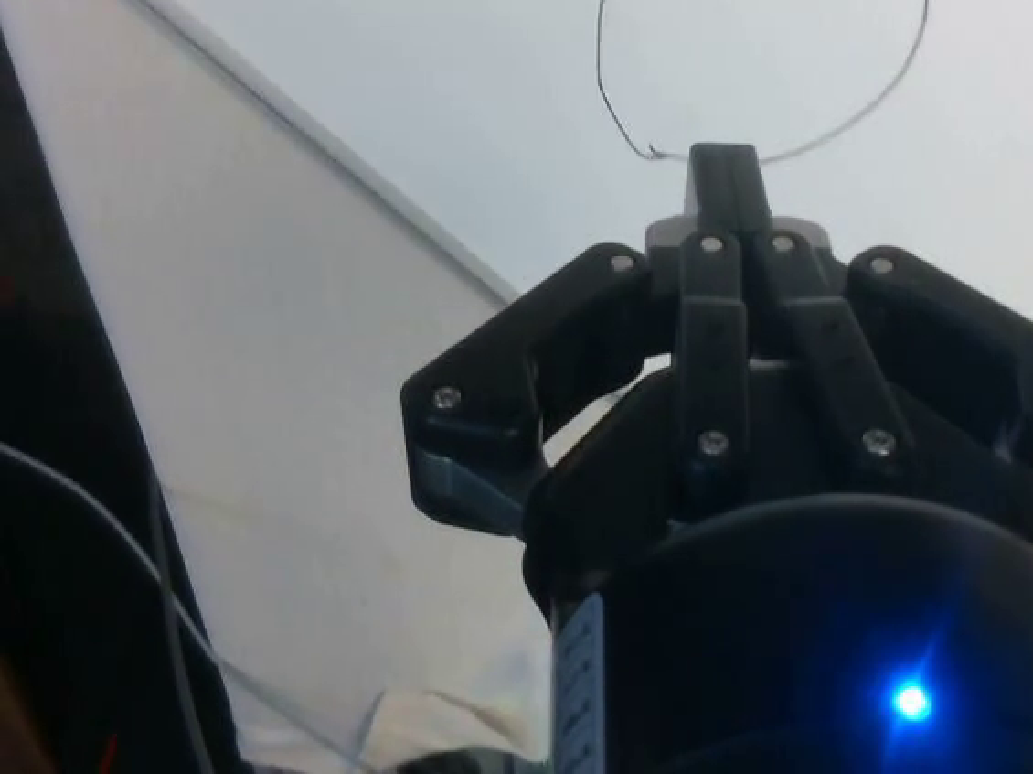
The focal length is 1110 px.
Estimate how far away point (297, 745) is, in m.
0.935
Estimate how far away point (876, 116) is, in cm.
52.0
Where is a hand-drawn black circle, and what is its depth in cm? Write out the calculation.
Pixel: (765, 22)
Opposite edges: (596, 30), (924, 30)
Apparent span = 924 − 596 = 328 px
Actual span ≈ 14.4 cm
Distance from the camera = focal length × actual span / apparent span = 1110 × 14.4 / 328 = 48.7 cm
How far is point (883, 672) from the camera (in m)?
0.103
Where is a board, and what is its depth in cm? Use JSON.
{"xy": [1024, 132], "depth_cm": 52.3}
